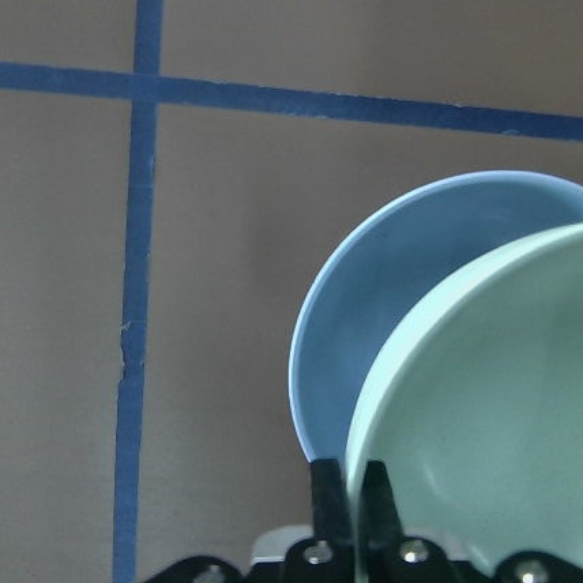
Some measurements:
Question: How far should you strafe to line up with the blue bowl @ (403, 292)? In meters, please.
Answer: right 0.03 meters

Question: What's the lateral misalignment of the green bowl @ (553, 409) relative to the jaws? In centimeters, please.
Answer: right 6 centimeters

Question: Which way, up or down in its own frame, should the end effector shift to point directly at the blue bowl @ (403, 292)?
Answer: up

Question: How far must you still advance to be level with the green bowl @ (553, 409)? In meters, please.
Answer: 0.03 meters

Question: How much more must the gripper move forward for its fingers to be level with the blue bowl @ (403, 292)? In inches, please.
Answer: 3 inches

